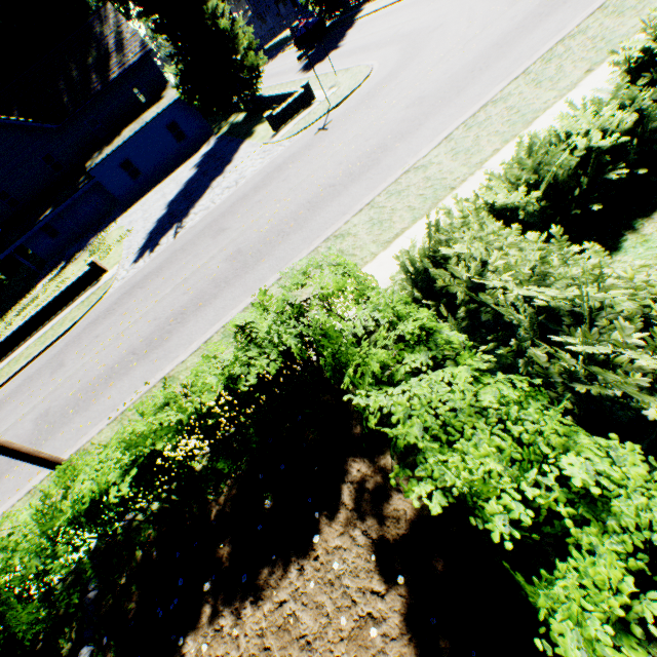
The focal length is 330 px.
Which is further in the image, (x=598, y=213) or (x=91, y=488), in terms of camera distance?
(x=598, y=213)

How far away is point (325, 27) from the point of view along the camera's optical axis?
106 ft

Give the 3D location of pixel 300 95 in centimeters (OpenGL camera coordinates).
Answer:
(-150, 1236, -1747)

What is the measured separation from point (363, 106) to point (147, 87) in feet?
88.2

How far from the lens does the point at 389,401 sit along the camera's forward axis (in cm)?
279

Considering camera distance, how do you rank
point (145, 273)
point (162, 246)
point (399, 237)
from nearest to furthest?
point (399, 237) < point (145, 273) < point (162, 246)

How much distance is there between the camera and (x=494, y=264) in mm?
3959

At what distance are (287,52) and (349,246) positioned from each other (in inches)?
1753

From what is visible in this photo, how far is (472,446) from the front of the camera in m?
2.35

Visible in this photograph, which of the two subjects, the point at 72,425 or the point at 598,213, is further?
the point at 72,425

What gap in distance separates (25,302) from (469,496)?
32.8 meters

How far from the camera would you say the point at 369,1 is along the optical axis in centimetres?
3033

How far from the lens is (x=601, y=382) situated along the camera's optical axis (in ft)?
8.67

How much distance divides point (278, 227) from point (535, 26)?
32.8 ft

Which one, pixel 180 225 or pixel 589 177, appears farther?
pixel 180 225

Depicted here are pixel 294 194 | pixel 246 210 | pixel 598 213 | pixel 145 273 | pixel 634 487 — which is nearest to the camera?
pixel 634 487

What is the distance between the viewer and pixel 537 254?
3.49m

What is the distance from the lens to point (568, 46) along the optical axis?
8195 millimetres

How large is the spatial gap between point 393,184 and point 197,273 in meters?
7.14

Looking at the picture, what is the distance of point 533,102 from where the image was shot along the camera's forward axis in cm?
748

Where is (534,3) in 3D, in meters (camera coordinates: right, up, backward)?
(7.01, 11.07, -11.19)

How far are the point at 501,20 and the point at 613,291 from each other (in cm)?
1437

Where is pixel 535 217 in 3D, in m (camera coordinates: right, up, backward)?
(2.93, 1.58, -4.66)
